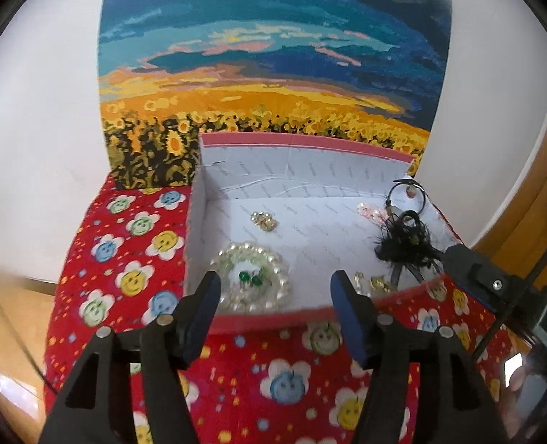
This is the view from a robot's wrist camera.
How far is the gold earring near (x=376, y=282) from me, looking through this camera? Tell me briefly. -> It's about 0.205 m away.
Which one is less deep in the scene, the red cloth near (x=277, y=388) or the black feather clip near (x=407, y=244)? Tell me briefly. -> The red cloth sits closer.
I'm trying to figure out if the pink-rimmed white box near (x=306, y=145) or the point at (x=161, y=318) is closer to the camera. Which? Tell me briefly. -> That's the point at (x=161, y=318).
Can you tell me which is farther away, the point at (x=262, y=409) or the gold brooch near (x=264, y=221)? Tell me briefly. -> My answer is the gold brooch near (x=264, y=221).
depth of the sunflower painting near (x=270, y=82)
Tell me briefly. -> I'd say 0.215 m.
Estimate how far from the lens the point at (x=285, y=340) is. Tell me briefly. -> Roughly 0.159 m.
